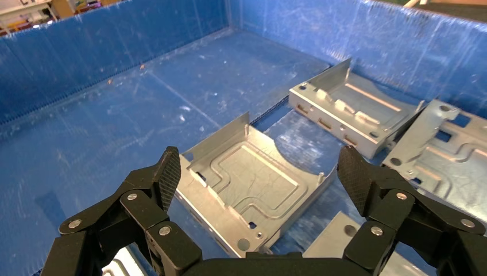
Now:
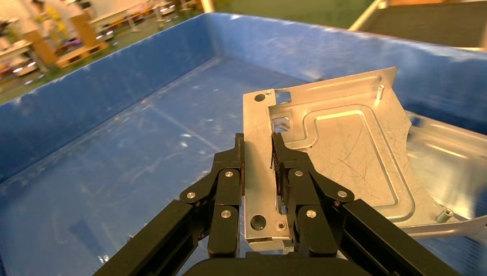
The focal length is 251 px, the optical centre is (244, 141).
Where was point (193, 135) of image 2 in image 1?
[194, 109]
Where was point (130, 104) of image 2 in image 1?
[127, 67]
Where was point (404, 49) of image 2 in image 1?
[460, 31]
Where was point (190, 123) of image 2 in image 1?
[192, 95]
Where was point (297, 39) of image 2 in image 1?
[325, 12]
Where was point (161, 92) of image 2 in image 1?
[162, 59]
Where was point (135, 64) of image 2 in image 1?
[136, 21]
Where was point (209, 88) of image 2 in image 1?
[218, 60]
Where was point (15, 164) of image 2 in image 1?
out of view
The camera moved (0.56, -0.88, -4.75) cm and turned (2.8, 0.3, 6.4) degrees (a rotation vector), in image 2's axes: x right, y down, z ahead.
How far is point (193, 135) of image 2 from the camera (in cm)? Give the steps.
Same point in image 1: (194, 109)
Lens distortion: small
Without the rotation = (194, 109) rotated by (-2.8, -0.3, -6.4) degrees = (190, 127)
Parallax in y = 127 - 135 = -8 px, too small to triangulate
Estimated depth ~ 35.9 cm
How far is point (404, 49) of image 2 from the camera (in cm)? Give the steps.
Same point in image 1: (460, 31)
Lens distortion: small
Without the rotation = (460, 31) rotated by (-2.8, -0.3, -6.4) degrees = (440, 23)
Parallax in x = 440 - 404 = 36 px
Pixels from centre = 440 - 244 = 196 px
Depth = (focal length * move right - pixels from centre * move ahead) / parallax = (251 * 0.56 - 196 * (-4.75)) / 36 = (140.56 - (-931)) / 36 = 1071.56 / 36 = 29.8 cm
